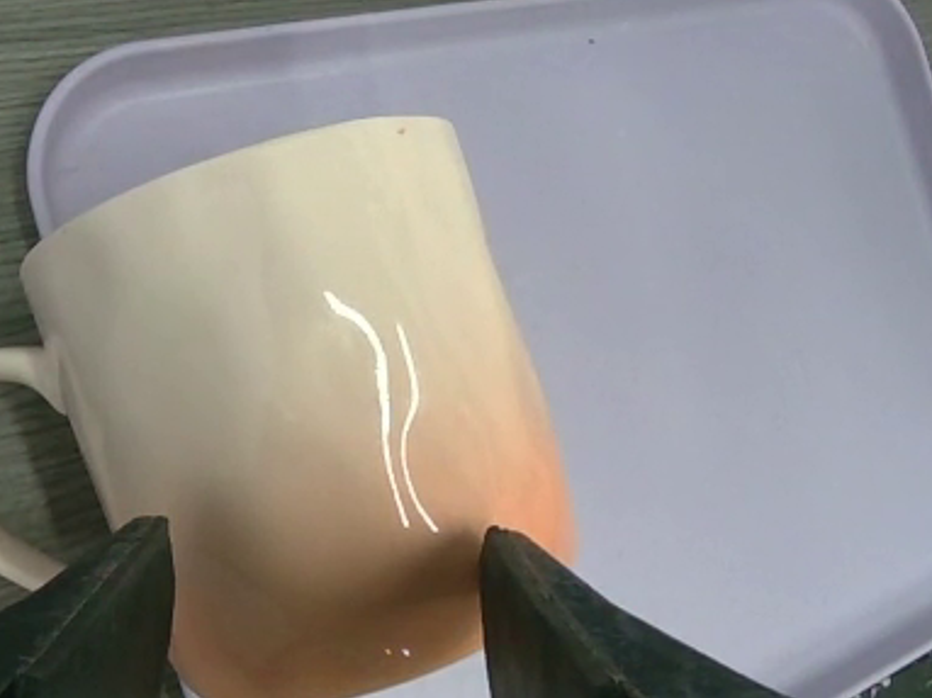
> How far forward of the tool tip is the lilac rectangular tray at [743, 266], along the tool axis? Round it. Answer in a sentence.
The along-axis distance from the fingertips to the lilac rectangular tray works out to 6 in.
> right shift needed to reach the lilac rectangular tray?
yes
